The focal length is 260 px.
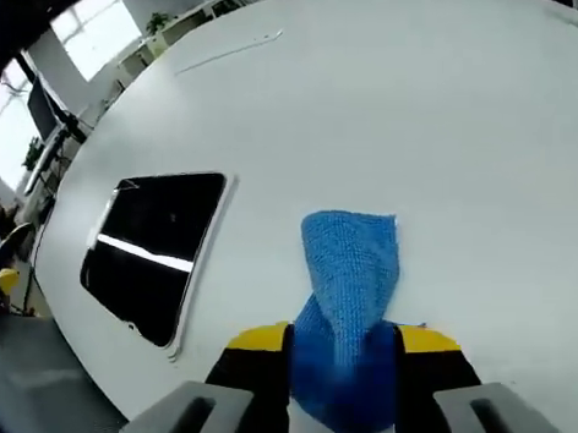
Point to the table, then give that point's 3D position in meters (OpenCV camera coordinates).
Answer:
[474,122], at (0.140, -0.073, 0.151)

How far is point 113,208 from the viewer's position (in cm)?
27.5

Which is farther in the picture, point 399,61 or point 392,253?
point 399,61

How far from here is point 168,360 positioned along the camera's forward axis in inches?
6.08

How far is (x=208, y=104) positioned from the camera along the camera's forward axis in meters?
0.305

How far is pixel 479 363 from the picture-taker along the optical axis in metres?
0.088

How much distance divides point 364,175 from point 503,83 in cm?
17.9

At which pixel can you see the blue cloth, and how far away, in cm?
[348, 281], 11.2 cm

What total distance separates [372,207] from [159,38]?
4.330 metres

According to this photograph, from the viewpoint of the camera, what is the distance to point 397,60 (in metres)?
0.219

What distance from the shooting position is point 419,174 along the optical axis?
0.152m

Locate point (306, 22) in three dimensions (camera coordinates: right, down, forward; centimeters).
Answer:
(1.7, -34.7, 36.7)

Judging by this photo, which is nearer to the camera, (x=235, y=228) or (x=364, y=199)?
(x=364, y=199)

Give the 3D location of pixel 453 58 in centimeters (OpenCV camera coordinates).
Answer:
(16.8, -17.2, 19.5)

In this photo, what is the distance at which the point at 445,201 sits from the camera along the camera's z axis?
13.7cm

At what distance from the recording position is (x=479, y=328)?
0.317ft

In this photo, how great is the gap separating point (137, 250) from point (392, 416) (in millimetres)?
235

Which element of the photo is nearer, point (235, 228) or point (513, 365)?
point (513, 365)
